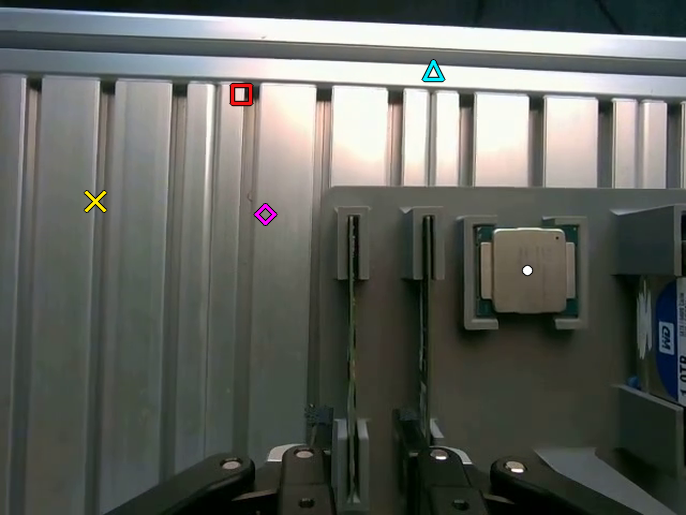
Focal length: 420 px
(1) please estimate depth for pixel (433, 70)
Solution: 0.235 metres
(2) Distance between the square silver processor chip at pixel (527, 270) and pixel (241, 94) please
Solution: 0.179 metres
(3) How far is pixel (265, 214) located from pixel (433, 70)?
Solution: 0.124 metres
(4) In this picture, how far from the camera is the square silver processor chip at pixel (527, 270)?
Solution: 0.212 metres
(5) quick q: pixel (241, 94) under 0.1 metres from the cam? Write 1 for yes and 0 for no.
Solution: 0
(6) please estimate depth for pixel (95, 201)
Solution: 0.229 metres
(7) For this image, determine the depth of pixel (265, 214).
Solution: 0.230 metres
